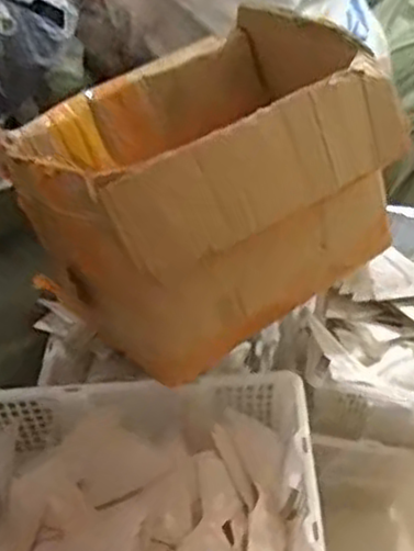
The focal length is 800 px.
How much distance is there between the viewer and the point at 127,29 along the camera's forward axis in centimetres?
137.3

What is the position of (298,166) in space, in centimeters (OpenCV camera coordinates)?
(11.2, -13.2, 98.8)

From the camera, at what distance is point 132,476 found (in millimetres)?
1113

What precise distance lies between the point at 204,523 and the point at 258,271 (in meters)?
0.339

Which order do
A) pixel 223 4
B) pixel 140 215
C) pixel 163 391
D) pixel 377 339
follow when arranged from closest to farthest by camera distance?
pixel 140 215
pixel 163 391
pixel 377 339
pixel 223 4

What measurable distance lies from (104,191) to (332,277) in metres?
0.403

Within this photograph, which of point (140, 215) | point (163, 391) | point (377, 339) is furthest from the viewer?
point (377, 339)

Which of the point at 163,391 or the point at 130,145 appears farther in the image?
the point at 130,145

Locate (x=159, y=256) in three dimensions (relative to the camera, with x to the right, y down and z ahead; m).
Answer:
(-0.056, -0.022, 0.984)

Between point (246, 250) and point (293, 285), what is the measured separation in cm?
13.9

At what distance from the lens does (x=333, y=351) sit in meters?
1.192

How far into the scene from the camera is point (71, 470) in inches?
43.58

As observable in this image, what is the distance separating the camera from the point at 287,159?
979 millimetres

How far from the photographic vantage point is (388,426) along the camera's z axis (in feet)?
3.872

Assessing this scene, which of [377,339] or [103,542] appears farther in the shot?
[377,339]

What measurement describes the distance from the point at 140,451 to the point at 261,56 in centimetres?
62.2

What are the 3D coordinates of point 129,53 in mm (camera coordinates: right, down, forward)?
(-127, -367, 1389)

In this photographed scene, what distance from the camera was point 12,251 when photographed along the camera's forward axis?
1321mm

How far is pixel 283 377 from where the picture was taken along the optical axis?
1163 millimetres

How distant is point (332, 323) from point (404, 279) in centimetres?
13.7

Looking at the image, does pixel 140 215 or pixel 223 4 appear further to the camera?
pixel 223 4

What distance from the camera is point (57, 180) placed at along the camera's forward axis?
966 millimetres

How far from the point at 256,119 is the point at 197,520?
51.4 centimetres
